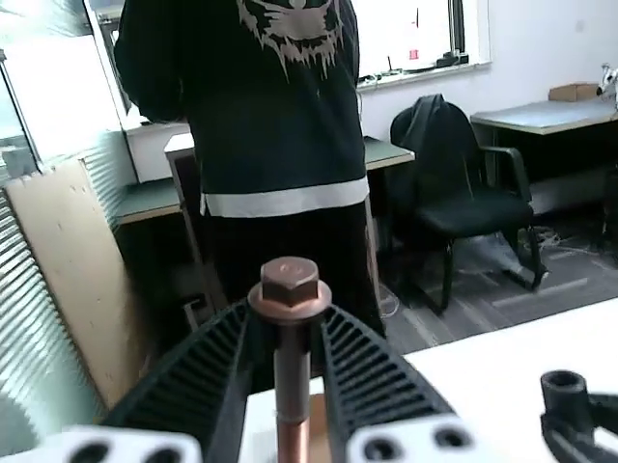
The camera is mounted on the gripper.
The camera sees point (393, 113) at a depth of 7.5 feet.
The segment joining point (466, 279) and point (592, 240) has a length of 2.7 feet.
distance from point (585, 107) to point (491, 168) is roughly 1.7 feet
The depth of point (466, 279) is 7.5 feet.
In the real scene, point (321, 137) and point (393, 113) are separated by 4.9 feet, point to point.
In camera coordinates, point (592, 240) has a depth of 8.1 feet.
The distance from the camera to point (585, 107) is 7.0 feet.
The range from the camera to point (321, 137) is 3.0 feet.
